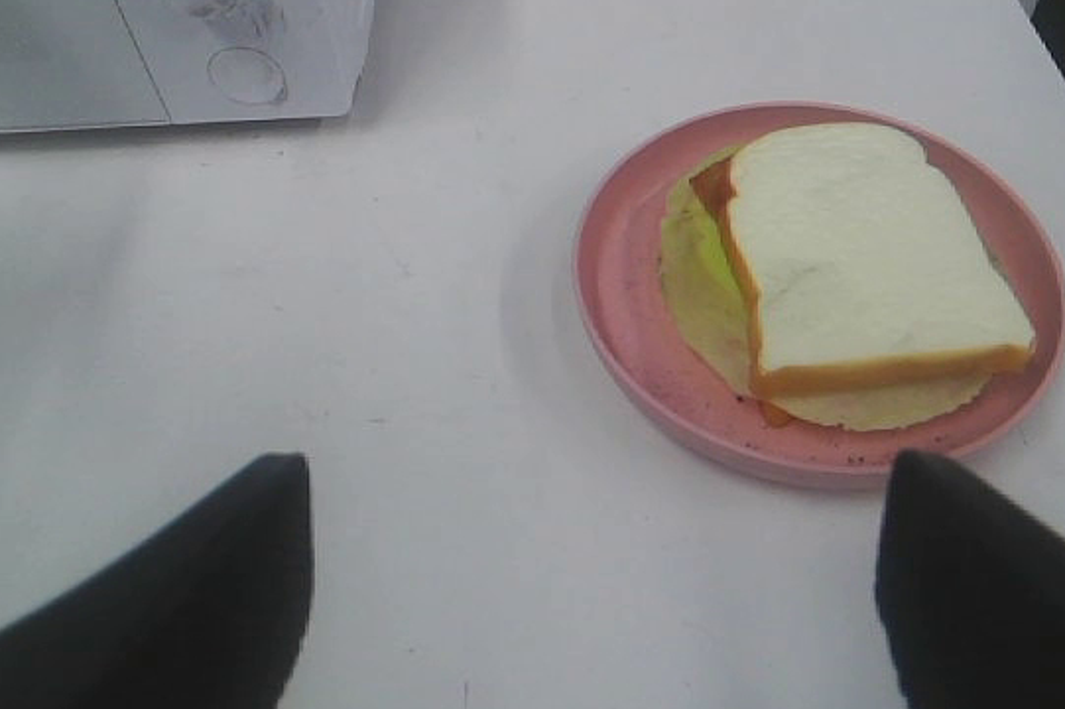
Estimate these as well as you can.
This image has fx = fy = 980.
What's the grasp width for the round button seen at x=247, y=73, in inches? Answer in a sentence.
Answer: For the round button seen at x=247, y=73, the width is 1.4 inches.
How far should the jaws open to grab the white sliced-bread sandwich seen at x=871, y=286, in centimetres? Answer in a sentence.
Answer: A grasp on the white sliced-bread sandwich seen at x=871, y=286 requires a jaw opening of about 10.4 centimetres.
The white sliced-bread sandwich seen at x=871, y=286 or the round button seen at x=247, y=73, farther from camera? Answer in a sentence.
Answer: Comparing how far the white sliced-bread sandwich seen at x=871, y=286 and the round button seen at x=247, y=73 are from the camera, the farther is the round button.
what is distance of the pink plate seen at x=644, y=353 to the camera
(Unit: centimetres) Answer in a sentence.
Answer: From the viewpoint of this photo, the pink plate seen at x=644, y=353 is 43.1 centimetres away.
